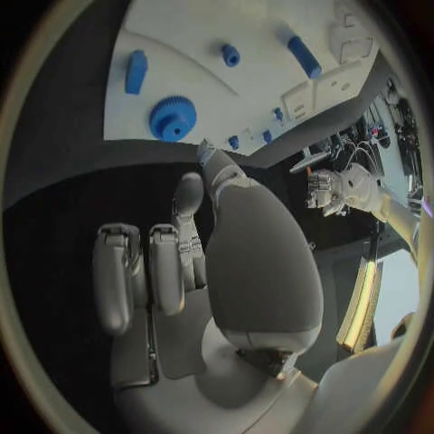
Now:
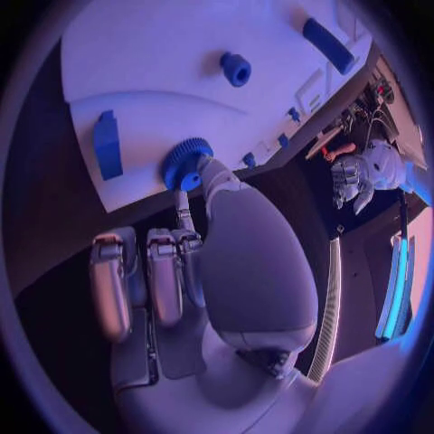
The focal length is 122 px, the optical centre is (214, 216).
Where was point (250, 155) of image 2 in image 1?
[235, 138]
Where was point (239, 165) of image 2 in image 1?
[224, 144]
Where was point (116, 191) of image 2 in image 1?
[118, 120]
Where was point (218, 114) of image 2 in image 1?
[213, 85]
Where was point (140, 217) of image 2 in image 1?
[127, 163]
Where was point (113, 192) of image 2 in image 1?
[115, 120]
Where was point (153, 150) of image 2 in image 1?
[159, 94]
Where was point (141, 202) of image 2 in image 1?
[133, 145]
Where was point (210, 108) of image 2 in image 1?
[208, 78]
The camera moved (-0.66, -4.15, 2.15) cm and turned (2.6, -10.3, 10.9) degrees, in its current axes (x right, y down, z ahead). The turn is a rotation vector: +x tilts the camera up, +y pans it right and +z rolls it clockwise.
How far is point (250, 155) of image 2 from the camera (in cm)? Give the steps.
Match in image 1: (235, 138)
Lens distortion: too large to triangulate
Estimated depth ~ 21.1 cm
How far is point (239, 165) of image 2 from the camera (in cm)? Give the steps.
Match in image 1: (224, 144)
Lens distortion: too large to triangulate
Estimated depth ~ 23.6 cm
